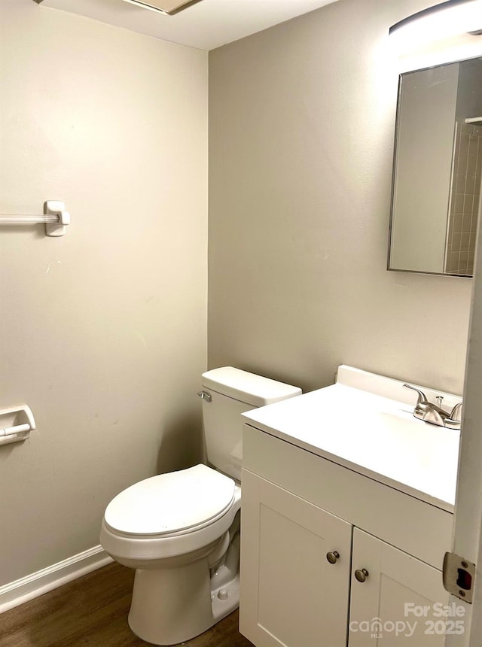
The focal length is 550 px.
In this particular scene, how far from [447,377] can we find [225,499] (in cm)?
85

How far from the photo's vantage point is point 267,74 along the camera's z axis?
206 centimetres

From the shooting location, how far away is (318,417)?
166 centimetres

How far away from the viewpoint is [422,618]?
1.20 meters

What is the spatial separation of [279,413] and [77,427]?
3.01 feet

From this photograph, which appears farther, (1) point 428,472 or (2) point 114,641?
(2) point 114,641

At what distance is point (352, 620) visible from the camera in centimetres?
137

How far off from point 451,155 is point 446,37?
0.31 metres

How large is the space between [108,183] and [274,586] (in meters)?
1.51

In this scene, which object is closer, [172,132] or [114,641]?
[114,641]

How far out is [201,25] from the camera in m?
2.00

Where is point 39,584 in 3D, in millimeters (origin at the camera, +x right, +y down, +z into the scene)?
(-768, 998, 2094)

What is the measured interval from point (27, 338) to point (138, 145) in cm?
86

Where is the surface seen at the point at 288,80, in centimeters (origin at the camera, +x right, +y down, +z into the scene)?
(17, -88, 199)

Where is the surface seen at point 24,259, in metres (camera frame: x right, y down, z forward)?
(-0.75, -0.22, 1.91)

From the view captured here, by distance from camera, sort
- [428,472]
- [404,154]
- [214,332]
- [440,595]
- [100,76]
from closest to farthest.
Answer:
[440,595], [428,472], [404,154], [100,76], [214,332]

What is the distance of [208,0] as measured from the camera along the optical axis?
69.7 inches

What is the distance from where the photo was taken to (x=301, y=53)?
1.92m

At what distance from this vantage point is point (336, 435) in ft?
5.22

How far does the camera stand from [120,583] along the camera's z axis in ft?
7.09

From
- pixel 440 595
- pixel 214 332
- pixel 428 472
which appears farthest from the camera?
pixel 214 332

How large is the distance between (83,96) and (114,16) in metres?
0.29

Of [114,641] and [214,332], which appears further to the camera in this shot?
[214,332]
